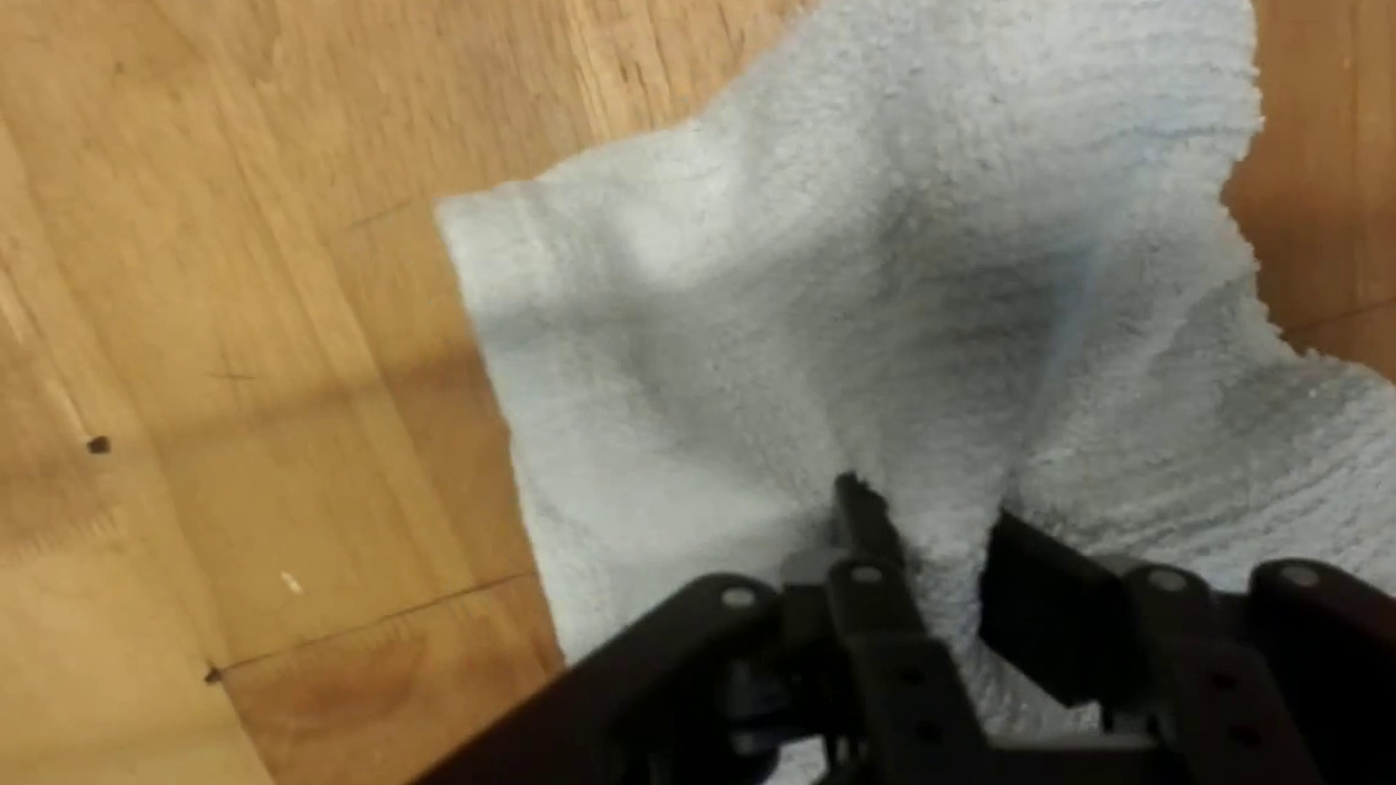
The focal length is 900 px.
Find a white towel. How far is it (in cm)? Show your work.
Position in the image: (698, 321)
Edges: (520, 505), (1251, 247)
Span in pixels = √((1251 - 520)² + (505 - 247)²) = 775 px
Physical span ≈ 15.2 cm
Distance = focal length · physical span / span in pixels = 900 · 15.2 / 775 = 17.7 cm
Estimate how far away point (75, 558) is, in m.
0.234
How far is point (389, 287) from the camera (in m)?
0.208
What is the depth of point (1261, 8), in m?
0.179
